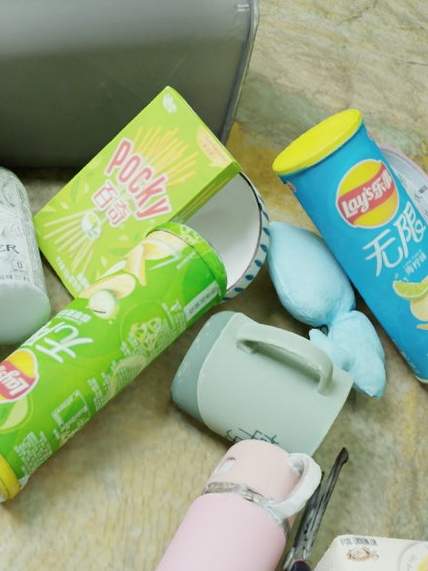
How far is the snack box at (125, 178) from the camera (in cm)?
66.7
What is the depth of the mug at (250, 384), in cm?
60.9
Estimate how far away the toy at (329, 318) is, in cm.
69.2
